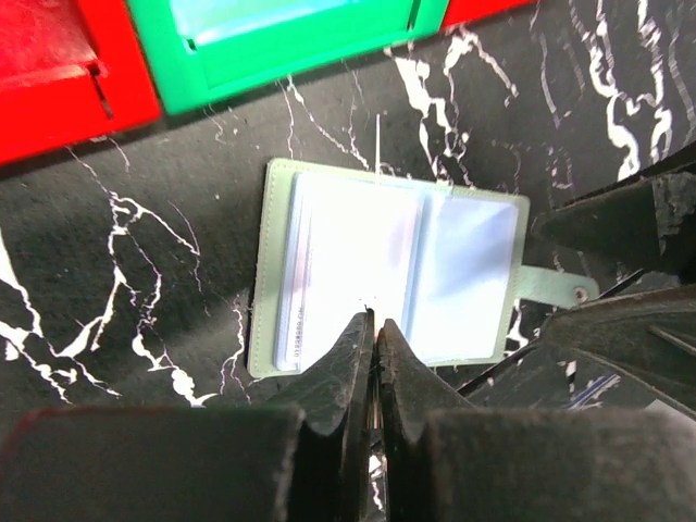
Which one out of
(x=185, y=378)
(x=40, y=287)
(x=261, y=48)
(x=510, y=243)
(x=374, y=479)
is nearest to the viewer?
(x=374, y=479)

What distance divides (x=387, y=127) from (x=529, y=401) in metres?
0.216

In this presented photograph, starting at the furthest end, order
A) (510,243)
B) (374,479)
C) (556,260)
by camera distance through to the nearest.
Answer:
(556,260)
(510,243)
(374,479)

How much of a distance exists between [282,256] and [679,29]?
318 mm

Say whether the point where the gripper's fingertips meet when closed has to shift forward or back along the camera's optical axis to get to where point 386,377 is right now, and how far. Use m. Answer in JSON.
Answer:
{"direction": "back", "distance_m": 0.057}

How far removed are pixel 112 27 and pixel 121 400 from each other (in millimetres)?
152

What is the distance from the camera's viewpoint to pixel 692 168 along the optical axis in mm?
191

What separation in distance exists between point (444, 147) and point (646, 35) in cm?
17.7

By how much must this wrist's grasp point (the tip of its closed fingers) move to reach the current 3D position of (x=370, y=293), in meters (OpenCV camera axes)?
(0.003, -0.003, 0.091)

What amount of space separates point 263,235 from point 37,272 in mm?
88

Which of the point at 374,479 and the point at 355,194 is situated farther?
the point at 355,194

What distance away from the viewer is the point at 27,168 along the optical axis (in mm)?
182

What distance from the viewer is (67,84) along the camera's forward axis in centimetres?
14.5

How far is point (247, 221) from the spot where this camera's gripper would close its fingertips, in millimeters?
95

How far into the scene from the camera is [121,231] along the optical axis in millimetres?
199

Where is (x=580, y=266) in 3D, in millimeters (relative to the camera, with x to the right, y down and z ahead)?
(160, 4, 313)

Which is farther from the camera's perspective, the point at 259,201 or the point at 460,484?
the point at 259,201

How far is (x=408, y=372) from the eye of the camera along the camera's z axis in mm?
94

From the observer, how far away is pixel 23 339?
0.632ft

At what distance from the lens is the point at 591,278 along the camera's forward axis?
31.9 cm

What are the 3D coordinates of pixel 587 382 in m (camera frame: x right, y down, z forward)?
(0.183, 0.092, 0.343)

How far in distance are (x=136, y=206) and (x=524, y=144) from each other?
21.2cm

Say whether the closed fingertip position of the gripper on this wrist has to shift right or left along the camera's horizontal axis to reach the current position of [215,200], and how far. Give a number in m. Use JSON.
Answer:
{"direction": "left", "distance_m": 0.066}

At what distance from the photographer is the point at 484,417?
0.107 feet

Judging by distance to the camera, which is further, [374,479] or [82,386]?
[82,386]

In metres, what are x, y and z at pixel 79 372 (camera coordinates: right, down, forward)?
(-0.112, 0.047, 0.203)

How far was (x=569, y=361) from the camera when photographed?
0.330m
